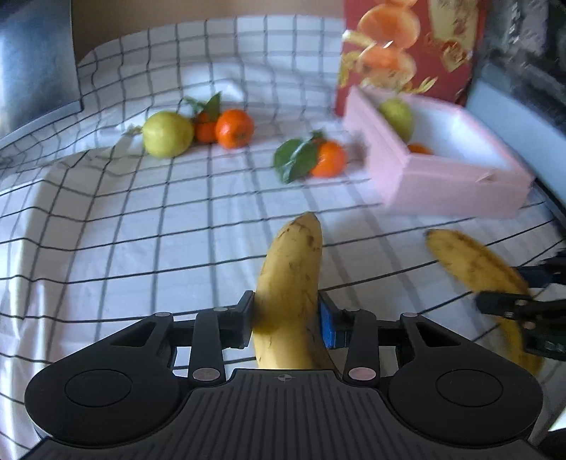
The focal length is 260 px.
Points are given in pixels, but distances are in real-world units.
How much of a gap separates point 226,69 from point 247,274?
306 mm

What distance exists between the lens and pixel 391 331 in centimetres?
8.7

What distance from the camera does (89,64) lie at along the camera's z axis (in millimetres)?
275

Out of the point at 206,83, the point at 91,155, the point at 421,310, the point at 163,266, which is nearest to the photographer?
the point at 421,310

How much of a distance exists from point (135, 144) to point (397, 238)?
0.339 m

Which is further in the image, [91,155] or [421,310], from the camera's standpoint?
[91,155]

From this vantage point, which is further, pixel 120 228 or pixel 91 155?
pixel 91 155

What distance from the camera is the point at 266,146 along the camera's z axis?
1.044ft

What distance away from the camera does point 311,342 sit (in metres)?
0.108

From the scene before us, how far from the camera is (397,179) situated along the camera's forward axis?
0.701ft

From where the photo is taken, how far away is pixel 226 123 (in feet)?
0.924

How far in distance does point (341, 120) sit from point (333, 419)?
41.1 cm

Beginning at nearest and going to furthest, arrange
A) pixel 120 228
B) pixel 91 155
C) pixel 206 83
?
1. pixel 120 228
2. pixel 91 155
3. pixel 206 83

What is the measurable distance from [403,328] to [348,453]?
0.056 m

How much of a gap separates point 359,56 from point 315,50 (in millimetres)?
93

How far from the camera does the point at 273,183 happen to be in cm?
26.5

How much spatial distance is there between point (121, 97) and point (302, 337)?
409 mm

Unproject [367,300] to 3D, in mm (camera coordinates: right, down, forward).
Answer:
(59, 47, 176)

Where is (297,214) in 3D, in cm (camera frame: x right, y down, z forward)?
(1.3, -1.7, 23.4)

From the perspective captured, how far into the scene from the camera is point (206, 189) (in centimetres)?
25.6

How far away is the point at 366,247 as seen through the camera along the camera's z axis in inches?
8.24

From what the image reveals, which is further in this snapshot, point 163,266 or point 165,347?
point 163,266

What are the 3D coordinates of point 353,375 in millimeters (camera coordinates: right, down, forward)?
(18, 37, 61)
